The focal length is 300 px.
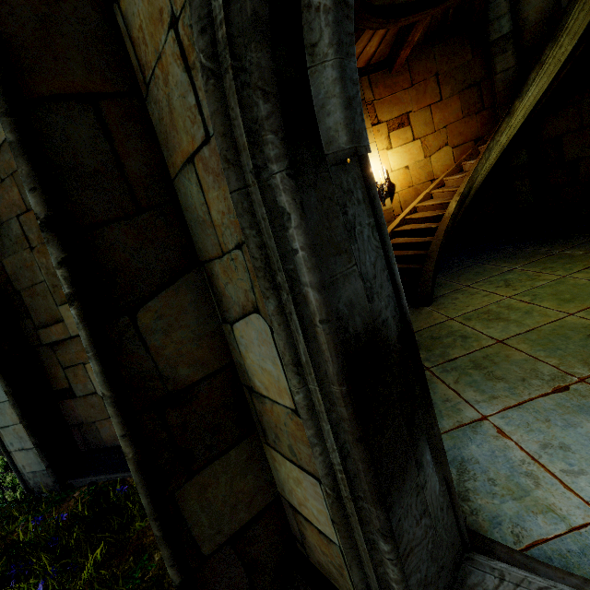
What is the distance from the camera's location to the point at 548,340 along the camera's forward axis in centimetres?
391

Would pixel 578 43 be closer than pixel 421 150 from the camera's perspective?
Yes

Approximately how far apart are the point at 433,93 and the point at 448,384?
7.96 m

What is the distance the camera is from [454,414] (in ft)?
10.8

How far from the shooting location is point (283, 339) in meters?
1.17

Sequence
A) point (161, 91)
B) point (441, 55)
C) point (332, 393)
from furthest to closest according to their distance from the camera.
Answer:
point (441, 55) → point (161, 91) → point (332, 393)

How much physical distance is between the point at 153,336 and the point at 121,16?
1.65m

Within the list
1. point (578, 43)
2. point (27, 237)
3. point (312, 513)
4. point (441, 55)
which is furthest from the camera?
point (441, 55)

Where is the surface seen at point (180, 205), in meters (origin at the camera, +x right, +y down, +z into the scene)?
(-0.67, -0.52, 1.71)

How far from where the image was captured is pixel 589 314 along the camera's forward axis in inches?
162

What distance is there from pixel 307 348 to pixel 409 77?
31.4 feet

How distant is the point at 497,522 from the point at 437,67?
9691mm

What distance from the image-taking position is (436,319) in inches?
216

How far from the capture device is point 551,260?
621 centimetres

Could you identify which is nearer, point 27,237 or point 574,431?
point 574,431

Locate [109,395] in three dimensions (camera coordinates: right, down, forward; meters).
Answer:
(-0.92, 0.49, 1.46)

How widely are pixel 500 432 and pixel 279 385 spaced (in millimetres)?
2640

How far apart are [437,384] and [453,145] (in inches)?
289

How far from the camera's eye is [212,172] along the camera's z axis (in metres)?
1.33

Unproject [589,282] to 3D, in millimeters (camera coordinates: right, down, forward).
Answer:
(4902, -207, 4910)

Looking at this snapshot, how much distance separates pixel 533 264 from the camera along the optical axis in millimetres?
6352

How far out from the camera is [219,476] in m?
1.89

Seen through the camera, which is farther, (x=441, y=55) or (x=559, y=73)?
(x=441, y=55)
